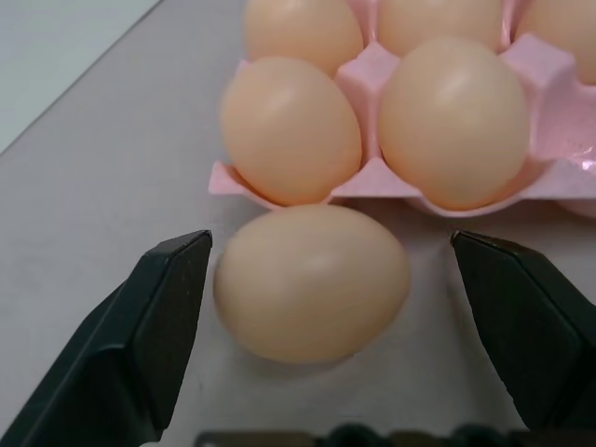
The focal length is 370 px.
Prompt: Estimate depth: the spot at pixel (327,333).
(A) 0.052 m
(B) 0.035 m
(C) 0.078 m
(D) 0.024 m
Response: (C)

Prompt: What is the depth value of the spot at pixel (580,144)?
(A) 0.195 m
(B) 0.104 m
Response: (B)

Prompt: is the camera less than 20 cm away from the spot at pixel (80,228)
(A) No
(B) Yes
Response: (B)

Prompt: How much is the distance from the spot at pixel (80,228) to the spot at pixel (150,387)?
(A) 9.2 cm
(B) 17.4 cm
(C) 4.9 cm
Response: (A)

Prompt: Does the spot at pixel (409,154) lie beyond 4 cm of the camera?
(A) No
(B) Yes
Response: (B)

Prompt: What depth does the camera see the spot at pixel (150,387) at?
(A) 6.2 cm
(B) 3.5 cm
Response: (A)

